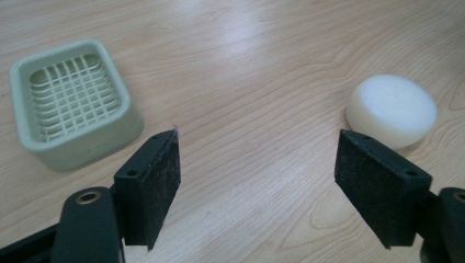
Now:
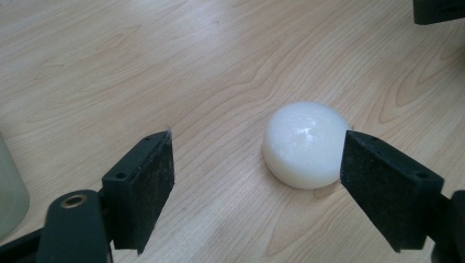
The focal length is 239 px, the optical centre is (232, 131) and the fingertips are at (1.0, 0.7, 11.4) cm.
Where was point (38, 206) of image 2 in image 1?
[152, 128]
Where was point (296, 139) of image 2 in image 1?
[385, 101]
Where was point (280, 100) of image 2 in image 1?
[357, 79]
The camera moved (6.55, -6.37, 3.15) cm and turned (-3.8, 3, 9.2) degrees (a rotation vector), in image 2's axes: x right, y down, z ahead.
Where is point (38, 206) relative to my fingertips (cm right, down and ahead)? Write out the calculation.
Match in image 1: (152, 128)
Lens distortion: small
Corrected for the turn = (152, 128) rotated by (3.8, -3, -9.2) degrees = (137, 126)
Parallax in x = 137 - 38 = 99 px
Pixels from centre = 137 - 232 = -95 px
Depth = (focal length * move right - pixels from centre * move ahead) / parallax = (239 * 6.55 - (-95) * 3.15) / 99 = (1565.45 - (-299.25)) / 99 = 1864.7 / 99 = 18.8 cm
Right of the camera ~ -15.4 cm
Down from the camera ~ 6.0 cm
Offset = (right, down, depth) - fingertips = (-15.4, 6.0, 18.8) - (1.0, 0.7, 11.4) = (-16.4, 5.3, 7.4) cm
Is that point where the fingertips would close? no
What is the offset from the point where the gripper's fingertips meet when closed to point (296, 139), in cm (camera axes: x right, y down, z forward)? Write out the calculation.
Match in image 1: (385, 101)
Lens distortion: small
Corrected for the turn = (385, 101) rotated by (3.8, -3, -9.2) degrees = (362, 63)
Parallax in y = 63 - 139 = -76 px
Pixels from centre = 63 - 131 = -68 px
Depth = (focal length * move down - pixels from centre * move ahead) / parallax = (239 * (-6.37) - (-68) * 3.15) / (-76) = (-1522.43 - (-214.2)) / (-76) = -1308.23 / (-76) = 17.2 cm
Right of the camera = (x - centre x) * depth / focal length = (296 - 232) * 17.2 / 239 = 4.6 cm
Down from the camera = (y - centre y) * depth / focal length = (139 - 131) * 17.2 / 239 = 0.6 cm
Offset = (right, down, depth) - fingertips = (4.6, 0.6, 17.2) - (1.0, 0.7, 11.4) = (3.6, -0.1, 5.8) cm
Is that point where the fingertips would close? no
